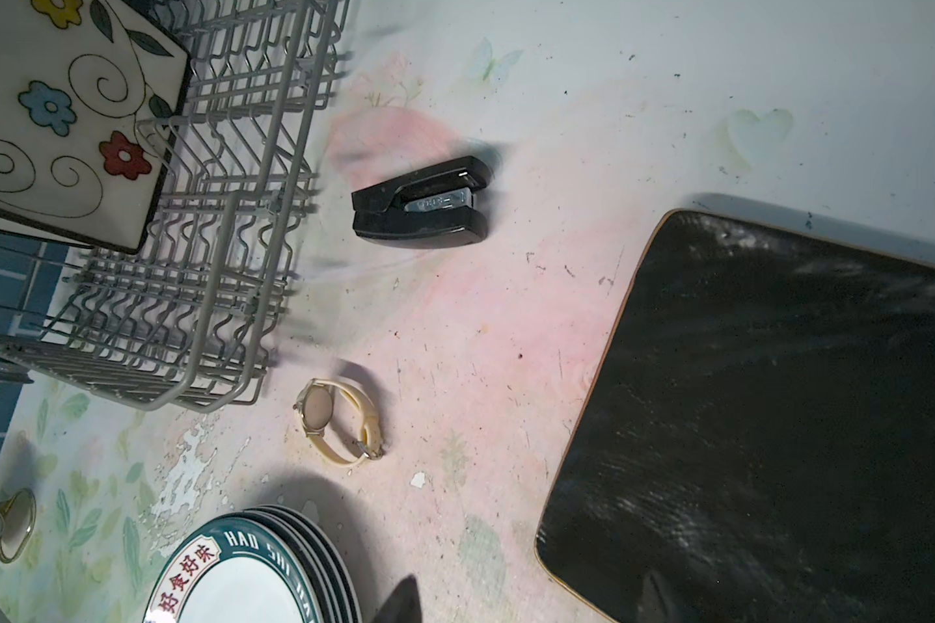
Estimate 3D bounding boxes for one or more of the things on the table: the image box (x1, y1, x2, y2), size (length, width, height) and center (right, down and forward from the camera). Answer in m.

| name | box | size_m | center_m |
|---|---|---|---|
| black stapler | [352, 155, 492, 248] | [0.100, 0.052, 0.030] | [-0.028, -0.060, 0.322] |
| gold wristwatch | [294, 378, 383, 466] | [0.056, 0.056, 0.030] | [-0.087, 0.074, 0.319] |

